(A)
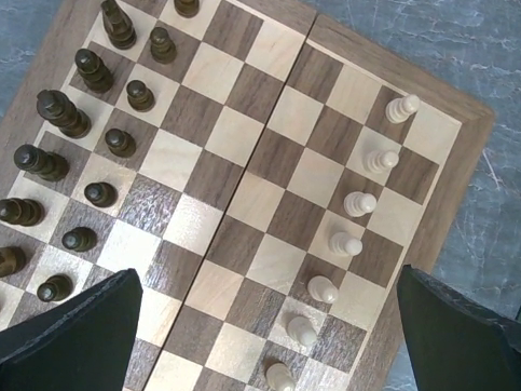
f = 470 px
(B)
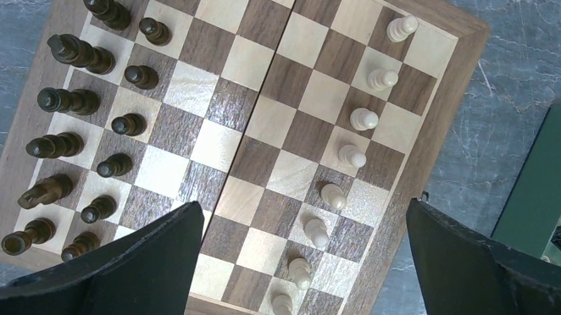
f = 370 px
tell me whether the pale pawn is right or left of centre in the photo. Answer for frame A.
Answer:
right
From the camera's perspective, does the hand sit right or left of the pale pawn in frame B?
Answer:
left
